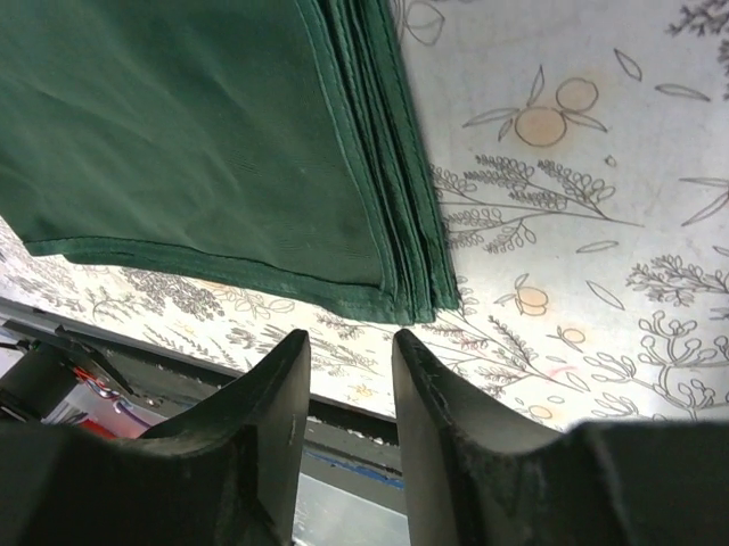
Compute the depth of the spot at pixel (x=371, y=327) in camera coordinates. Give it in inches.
Approx. 8 in
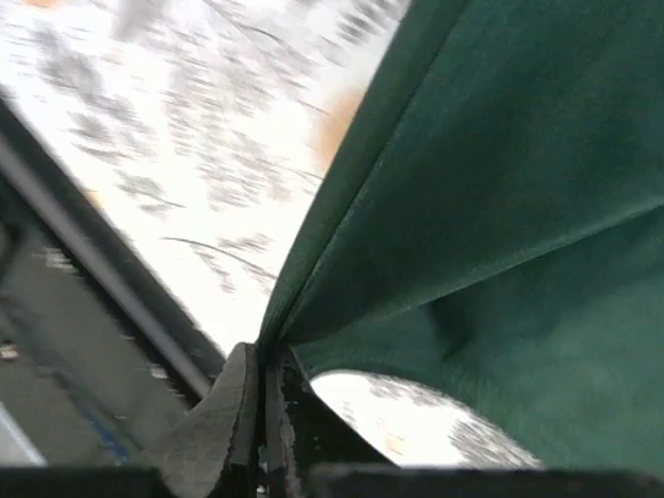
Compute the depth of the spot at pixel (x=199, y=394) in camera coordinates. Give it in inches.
Approx. 11 in
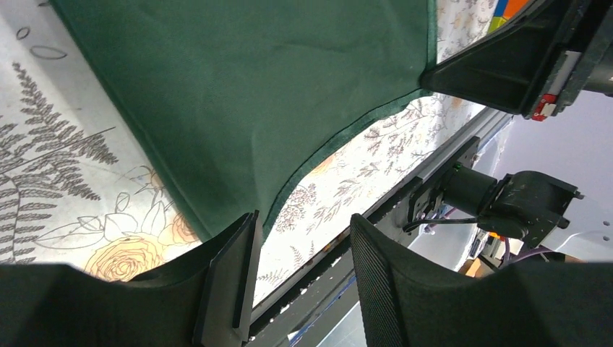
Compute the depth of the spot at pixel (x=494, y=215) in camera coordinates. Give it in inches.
Approx. 16 in
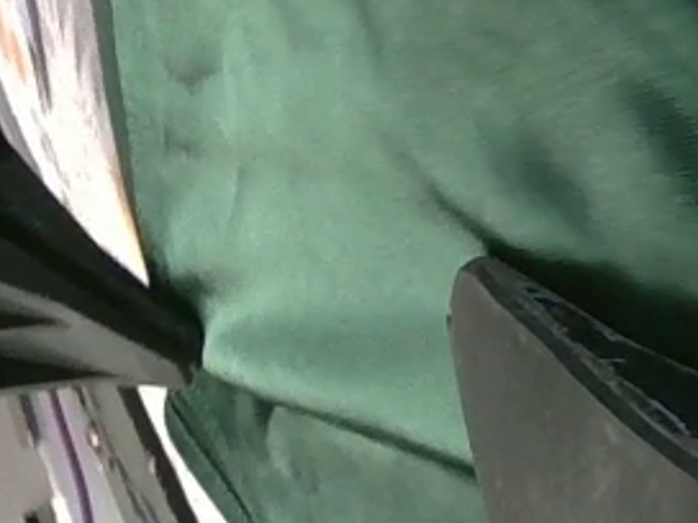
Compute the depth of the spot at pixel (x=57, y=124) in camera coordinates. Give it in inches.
Approx. 17 in
